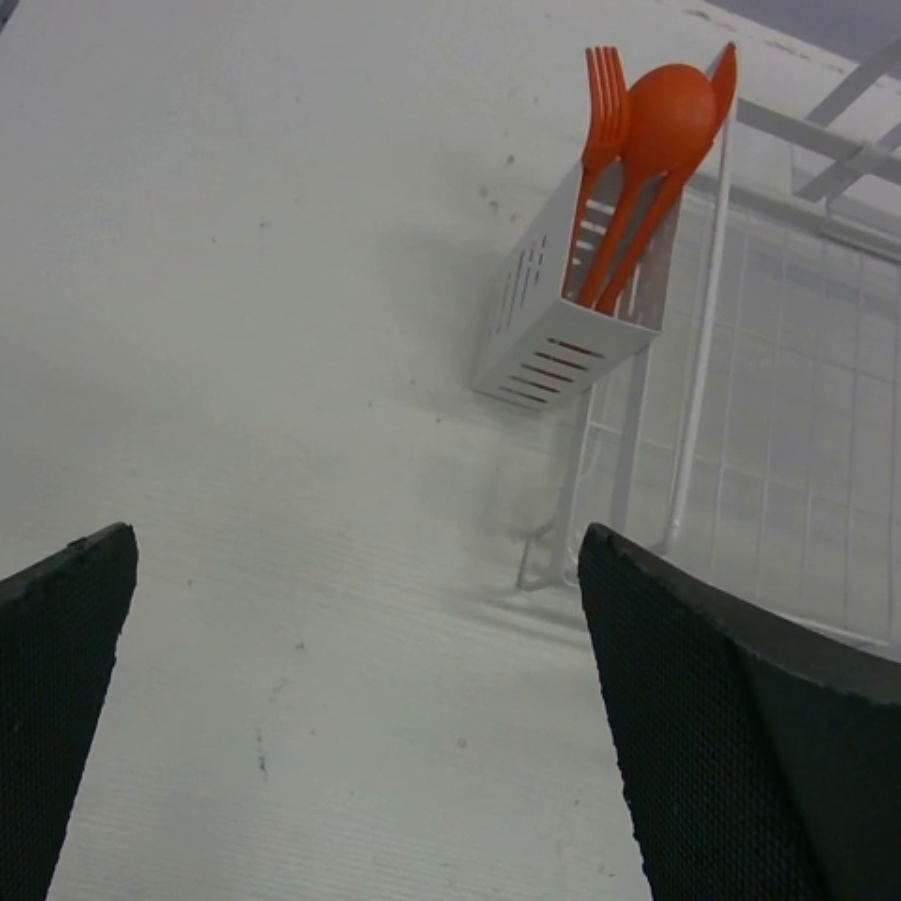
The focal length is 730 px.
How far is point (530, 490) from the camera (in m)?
0.402
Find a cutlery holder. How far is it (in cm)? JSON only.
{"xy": [547, 346], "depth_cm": 34.0}
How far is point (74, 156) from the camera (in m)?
0.404
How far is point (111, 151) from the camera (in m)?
0.410
